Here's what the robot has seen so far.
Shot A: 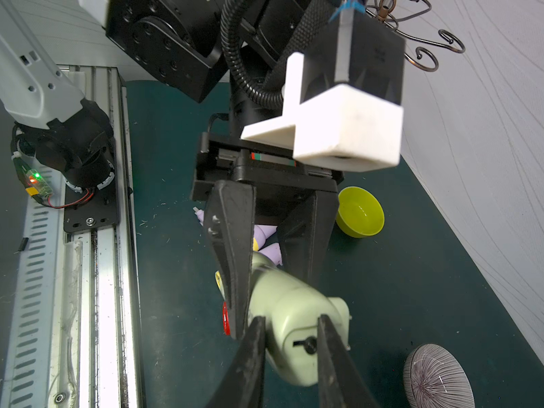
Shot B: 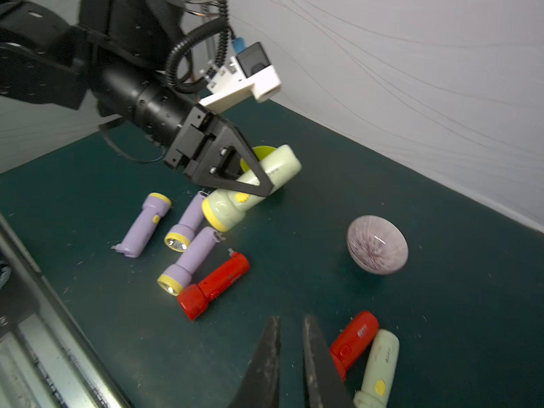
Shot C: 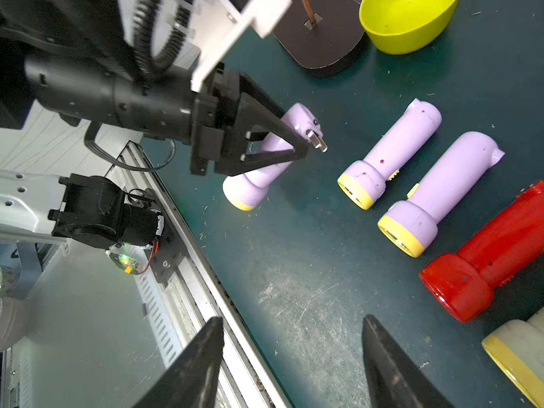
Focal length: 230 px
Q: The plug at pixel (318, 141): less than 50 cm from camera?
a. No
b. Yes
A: b
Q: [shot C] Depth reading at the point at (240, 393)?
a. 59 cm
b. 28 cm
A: b
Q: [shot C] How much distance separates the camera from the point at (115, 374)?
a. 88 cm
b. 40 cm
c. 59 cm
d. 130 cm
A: b
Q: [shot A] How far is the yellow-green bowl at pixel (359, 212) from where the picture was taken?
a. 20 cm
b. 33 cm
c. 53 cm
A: c
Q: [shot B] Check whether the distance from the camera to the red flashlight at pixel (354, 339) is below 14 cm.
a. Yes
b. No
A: b
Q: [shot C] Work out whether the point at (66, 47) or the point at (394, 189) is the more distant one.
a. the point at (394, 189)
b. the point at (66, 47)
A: a
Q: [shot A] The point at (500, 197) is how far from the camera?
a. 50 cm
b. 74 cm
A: a
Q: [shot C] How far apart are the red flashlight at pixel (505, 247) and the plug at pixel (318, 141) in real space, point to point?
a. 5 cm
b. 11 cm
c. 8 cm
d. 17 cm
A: d
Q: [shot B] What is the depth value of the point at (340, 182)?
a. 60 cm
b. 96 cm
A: a
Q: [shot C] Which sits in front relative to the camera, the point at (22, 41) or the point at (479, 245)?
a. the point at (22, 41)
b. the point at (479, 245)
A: a
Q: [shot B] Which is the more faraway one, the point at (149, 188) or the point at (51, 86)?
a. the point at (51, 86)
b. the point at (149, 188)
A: b
